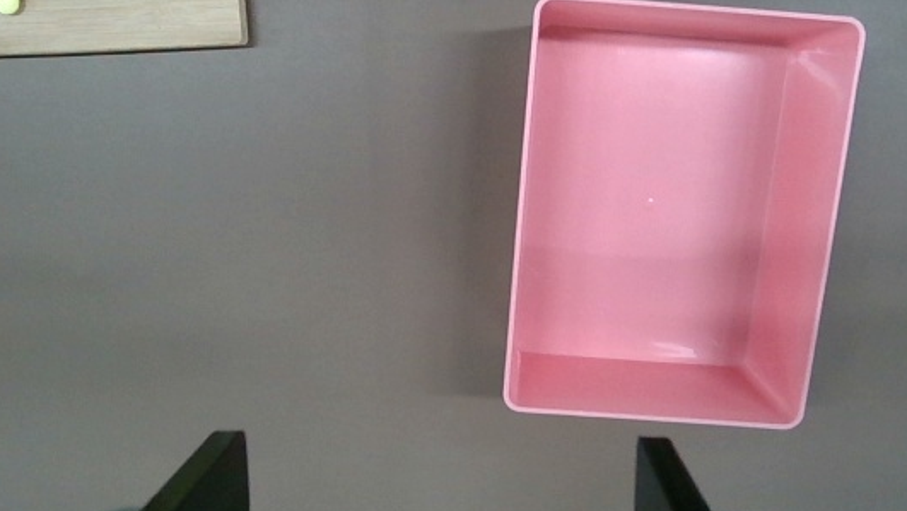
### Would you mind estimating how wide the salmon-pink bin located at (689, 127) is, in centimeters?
~25.3 centimeters.

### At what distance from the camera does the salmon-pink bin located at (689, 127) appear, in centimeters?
~58.2 centimeters.

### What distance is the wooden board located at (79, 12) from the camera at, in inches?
~22.2 inches.

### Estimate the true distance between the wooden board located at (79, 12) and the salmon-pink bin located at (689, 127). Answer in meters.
~0.538 meters.

